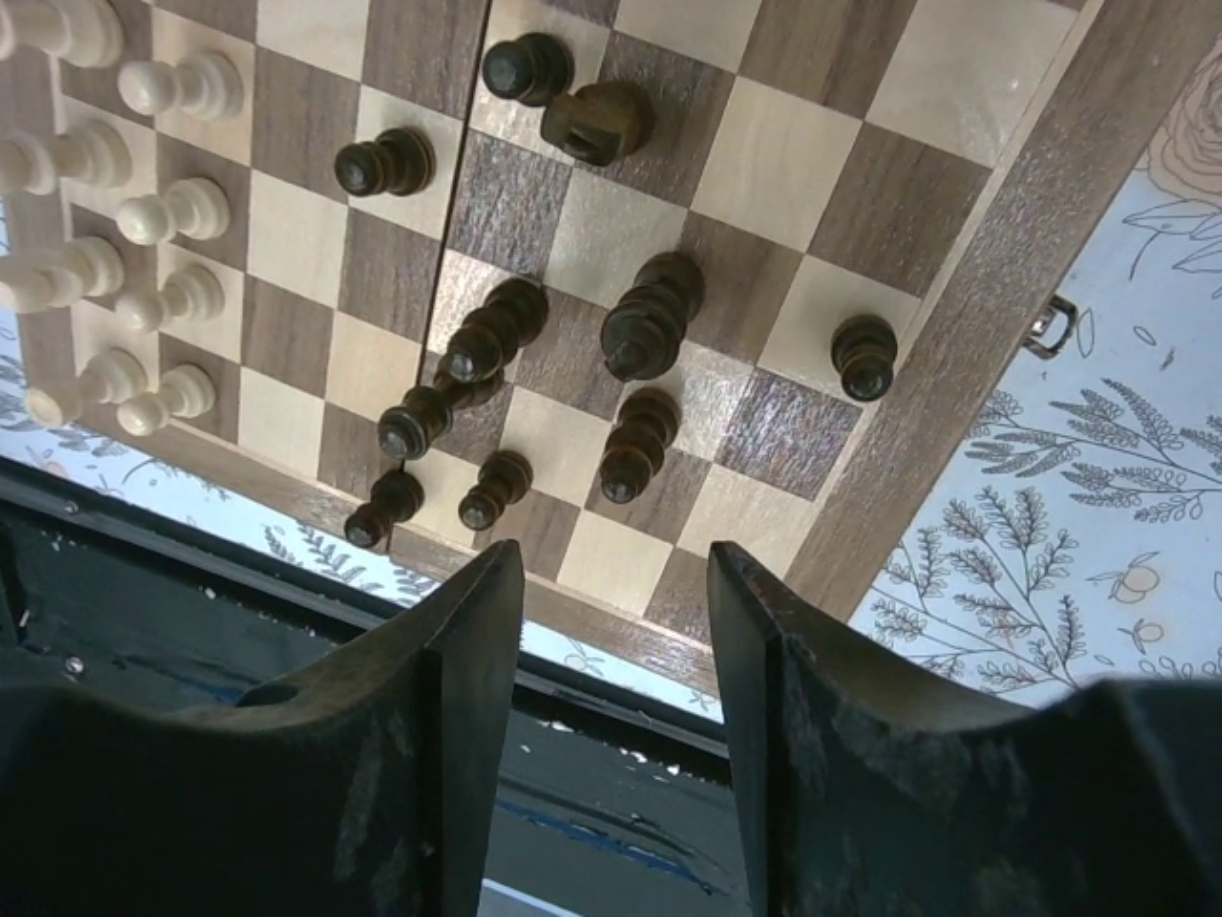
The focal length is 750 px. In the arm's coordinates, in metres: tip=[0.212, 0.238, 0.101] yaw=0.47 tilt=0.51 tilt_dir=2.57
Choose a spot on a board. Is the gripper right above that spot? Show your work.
Board: pixel (821, 161)
Going straight down, the gripper lands at: (647, 493)
Error right in the picture ≈ 0.032 m
Error up in the picture ≈ 0.072 m
Picture right, in the arm's axes = (cos(yaw), sin(yaw)) = (cos(0.47), sin(0.47)) = (0.892, 0.453)
Picture up, in the arm's axes = (-sin(yaw), cos(yaw)) = (-0.453, 0.892)
Move = error right × picture right + error up × picture up = 0.032 × (0.892, 0.453) + 0.072 × (-0.453, 0.892) = (-0.004, 0.079) m
New position = tip + move = (0.212, 0.238) + (-0.004, 0.079) = (0.208, 0.317) m
Distance to move = √((-0.004)² + 0.079²) = 0.079 m
Lined up (within 0.02 m)? 0.079 ≥ 0.02, so no
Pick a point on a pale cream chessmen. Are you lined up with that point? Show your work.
Pale cream chessmen: pixel (111, 377)
Going straight down, the gripper lands at: (647, 493)
Error right in the picture ≈ -0.180 m
Error up in the picture ≈ 0.008 m
Picture right, in the arm's axes = (cos(yaw), sin(yaw)) = (cos(0.47), sin(0.47)) = (0.892, 0.453)
Picture up, in the arm's axes = (-sin(yaw), cos(yaw)) = (-0.453, 0.892)
Move = error right × picture right + error up × picture up = -0.180 × (0.892, 0.453) + 0.008 × (-0.453, 0.892) = (-0.164, -0.074) m
New position = tip + move = (0.212, 0.238) + (-0.164, -0.074) = (0.048, 0.164) m
Distance to move = √((-0.164)² + (-0.074)²) = 0.180 m
Lined up (within 0.02 m)? 0.180 ≥ 0.02, so no
